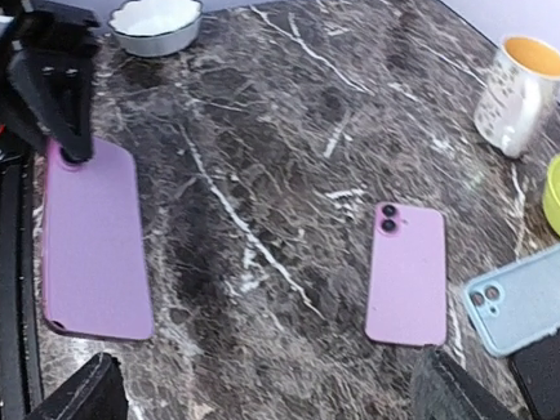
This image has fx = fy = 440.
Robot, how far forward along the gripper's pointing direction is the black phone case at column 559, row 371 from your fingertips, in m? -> 0.121 meters
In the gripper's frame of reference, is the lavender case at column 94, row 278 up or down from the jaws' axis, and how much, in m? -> down: 0.071 meters
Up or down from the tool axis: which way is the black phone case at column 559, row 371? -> down
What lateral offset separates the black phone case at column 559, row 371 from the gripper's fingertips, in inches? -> right: 9.8 inches
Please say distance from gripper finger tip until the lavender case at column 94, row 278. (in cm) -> 16.2 centimeters
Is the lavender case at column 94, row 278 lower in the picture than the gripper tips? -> no
